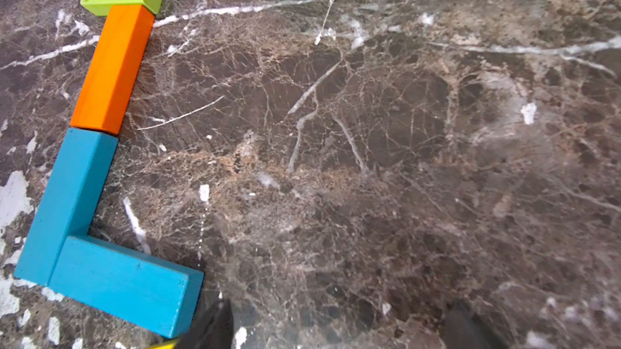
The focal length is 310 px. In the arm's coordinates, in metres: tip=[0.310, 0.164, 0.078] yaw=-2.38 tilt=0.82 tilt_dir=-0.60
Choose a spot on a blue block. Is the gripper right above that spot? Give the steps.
Blue block: at (64, 216)
Spot straight below the gripper: (366, 295)
Gap right in the picture ≈ -0.184 m
Gap up in the picture ≈ 0.037 m
Picture right, in the arm's axes = (cos(yaw), sin(yaw)) = (cos(-2.38), sin(-2.38)) = (-0.724, -0.690)
Picture up, in the arm's axes = (-sin(yaw), cos(yaw)) = (0.690, -0.724)
Move = gap right * picture right + gap up * picture up = -0.184 * (-0.724, -0.690) + 0.037 * (0.690, -0.724) = (0.159, 0.100) m
New position = tip + move = (0.310, 0.164) + (0.159, 0.100) = (0.469, 0.264) m
Length of the move = sqrt(0.159^2 + 0.100^2) = 0.188 m
Lined up (within 0.02 m)? 0.188 >= 0.02, so no
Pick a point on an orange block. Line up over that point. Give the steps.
Orange block: at (103, 100)
Spot straight below the gripper: (366, 295)
Gap right in the picture ≈ -0.173 m
Gap up in the picture ≈ 0.108 m
Picture right, in the arm's axes = (cos(yaw), sin(yaw)) = (cos(-2.38), sin(-2.38)) = (-0.724, -0.690)
Picture up, in the arm's axes = (-sin(yaw), cos(yaw)) = (0.690, -0.724)
Move = gap right * picture right + gap up * picture up = -0.173 * (-0.724, -0.690) + 0.108 * (0.690, -0.724) = (0.200, 0.041) m
New position = tip + move = (0.310, 0.164) + (0.200, 0.041) = (0.510, 0.205) m
Length of the move = sqrt(0.200^2 + 0.041^2) = 0.204 m
Lined up to begin with (within 0.02 m)? 0.204 >= 0.02, so no
